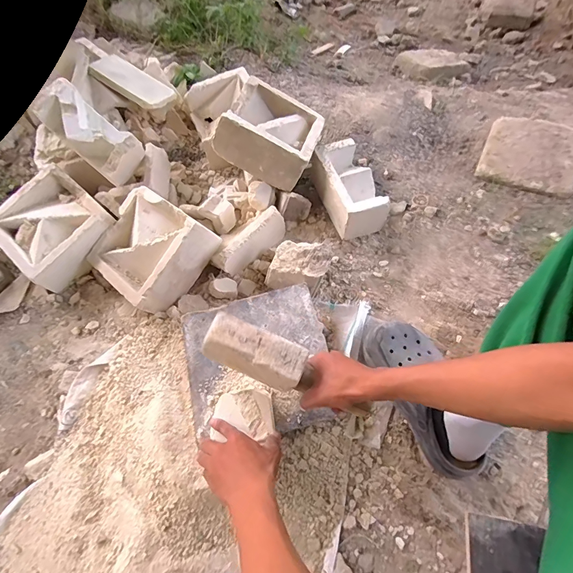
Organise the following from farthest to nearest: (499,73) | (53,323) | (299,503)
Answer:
(499,73)
(53,323)
(299,503)

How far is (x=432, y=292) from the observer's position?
29.43 inches

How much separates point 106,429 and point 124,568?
0.657ft

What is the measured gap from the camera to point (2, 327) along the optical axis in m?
0.765

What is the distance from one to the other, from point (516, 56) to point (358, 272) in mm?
1259

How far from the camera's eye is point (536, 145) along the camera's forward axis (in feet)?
2.713

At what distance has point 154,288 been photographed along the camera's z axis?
690mm

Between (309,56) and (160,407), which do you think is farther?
(309,56)

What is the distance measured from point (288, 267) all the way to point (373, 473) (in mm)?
387

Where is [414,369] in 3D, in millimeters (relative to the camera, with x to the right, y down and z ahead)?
(145, 94, 417)

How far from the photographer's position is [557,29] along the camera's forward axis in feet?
4.578

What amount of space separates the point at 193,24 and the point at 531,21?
131.7cm

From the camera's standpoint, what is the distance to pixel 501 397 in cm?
34.9

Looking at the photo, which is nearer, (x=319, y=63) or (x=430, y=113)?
(x=430, y=113)

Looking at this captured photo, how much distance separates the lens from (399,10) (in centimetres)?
159.8

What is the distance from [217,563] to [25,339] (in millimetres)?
568

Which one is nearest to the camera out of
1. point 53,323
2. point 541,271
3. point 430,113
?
point 541,271

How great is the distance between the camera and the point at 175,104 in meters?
0.973

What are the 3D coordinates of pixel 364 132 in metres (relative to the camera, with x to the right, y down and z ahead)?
(0.198, -0.393, 0.936)

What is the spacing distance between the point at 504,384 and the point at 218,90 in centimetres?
92.0

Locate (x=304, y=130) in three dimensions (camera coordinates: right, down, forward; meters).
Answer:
(0.041, -0.356, 0.834)

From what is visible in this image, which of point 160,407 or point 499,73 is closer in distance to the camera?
point 160,407

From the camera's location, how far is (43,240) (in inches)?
29.10
